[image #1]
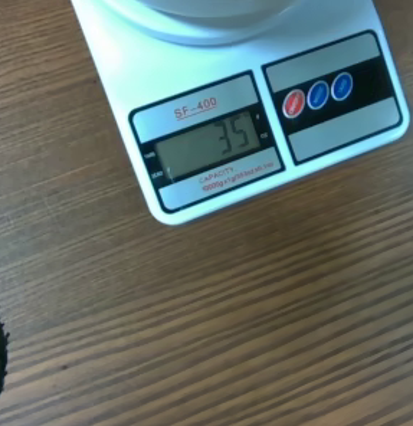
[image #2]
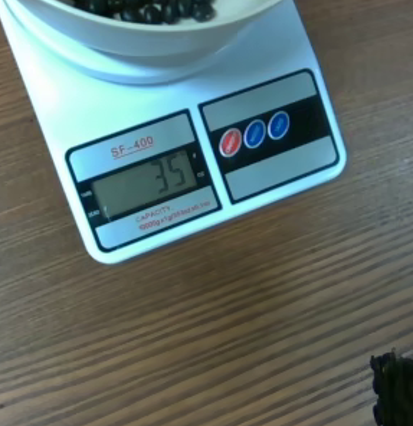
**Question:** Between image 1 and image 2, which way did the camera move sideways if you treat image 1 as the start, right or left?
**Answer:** right

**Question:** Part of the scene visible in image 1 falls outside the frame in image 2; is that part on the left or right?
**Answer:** left

